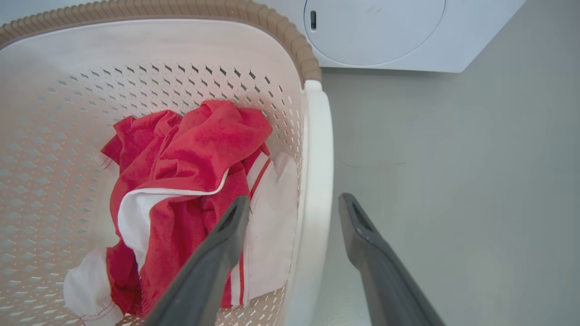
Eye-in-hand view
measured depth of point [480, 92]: 8.6 inches.
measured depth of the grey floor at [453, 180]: 8.2 inches.
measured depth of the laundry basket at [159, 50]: 5.8 inches.
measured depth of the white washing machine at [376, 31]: 6.8 inches.
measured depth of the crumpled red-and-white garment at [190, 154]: 6.1 inches.
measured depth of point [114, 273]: 5.8 inches.
